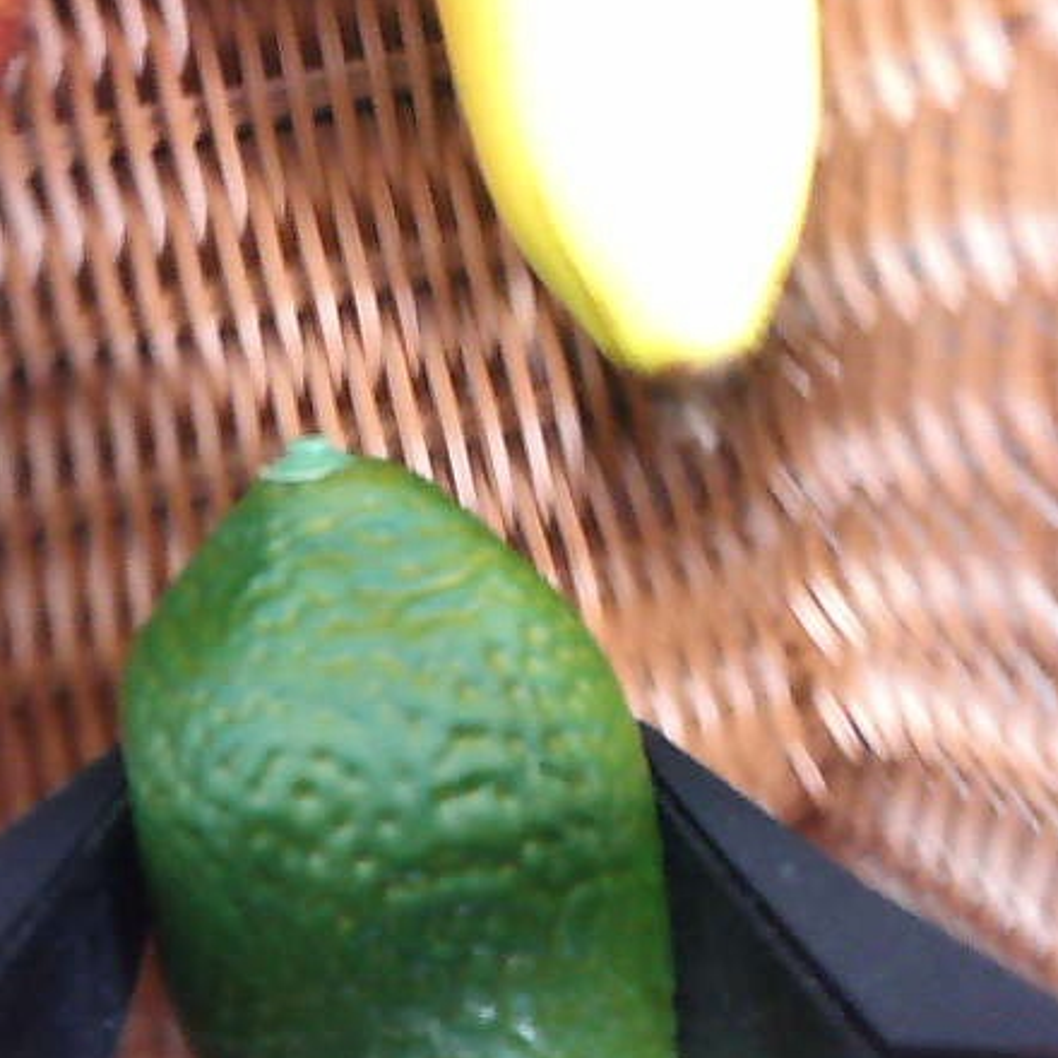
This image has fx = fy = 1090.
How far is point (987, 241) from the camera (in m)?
0.119
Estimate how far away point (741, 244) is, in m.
0.121
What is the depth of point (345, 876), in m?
0.084
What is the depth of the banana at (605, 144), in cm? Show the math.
True size ≈ 3.9 cm
Edge pixels: (474, 144), (818, 144)
Size in the image = 818 − 474 = 344 px
Distance from the camera = focal length × true size / size in the image = 1090 × 3.9 / 344 = 12.4 cm
